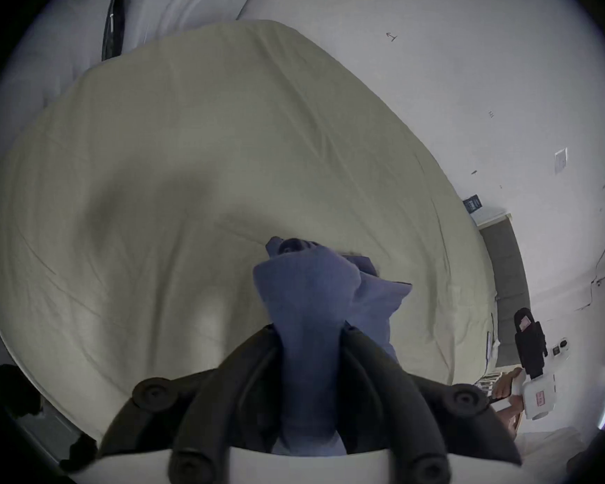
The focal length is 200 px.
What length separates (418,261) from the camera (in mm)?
332

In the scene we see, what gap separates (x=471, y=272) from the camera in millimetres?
628

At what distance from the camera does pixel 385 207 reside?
317 millimetres

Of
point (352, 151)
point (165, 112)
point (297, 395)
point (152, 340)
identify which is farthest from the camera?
point (352, 151)

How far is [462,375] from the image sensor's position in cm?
36.7

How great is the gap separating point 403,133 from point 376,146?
423 millimetres

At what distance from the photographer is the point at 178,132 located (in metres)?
0.156

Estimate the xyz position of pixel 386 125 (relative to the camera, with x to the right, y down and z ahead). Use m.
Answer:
(0.263, -0.373, 0.520)

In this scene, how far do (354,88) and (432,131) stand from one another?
618 millimetres

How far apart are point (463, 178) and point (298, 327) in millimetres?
1473

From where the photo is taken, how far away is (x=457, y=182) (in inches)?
40.33

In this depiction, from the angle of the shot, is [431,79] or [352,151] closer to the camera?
[352,151]

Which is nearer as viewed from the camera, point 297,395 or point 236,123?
point 297,395

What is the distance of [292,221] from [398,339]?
22.3 cm

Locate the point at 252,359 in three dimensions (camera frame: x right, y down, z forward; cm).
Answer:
(-2.1, 4.8, 7.0)

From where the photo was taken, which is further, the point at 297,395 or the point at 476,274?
the point at 476,274

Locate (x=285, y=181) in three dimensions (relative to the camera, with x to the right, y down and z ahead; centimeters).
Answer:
(-1.9, -6.8, 21.3)

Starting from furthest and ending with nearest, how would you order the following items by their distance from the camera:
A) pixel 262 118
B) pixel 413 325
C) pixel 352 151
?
pixel 352 151 → pixel 413 325 → pixel 262 118

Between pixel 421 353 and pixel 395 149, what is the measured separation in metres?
0.499

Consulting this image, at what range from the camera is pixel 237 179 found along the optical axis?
18.2 cm

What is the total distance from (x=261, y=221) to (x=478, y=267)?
1133 millimetres

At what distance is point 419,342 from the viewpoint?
269 mm

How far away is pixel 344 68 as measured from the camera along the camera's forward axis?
2.000ft
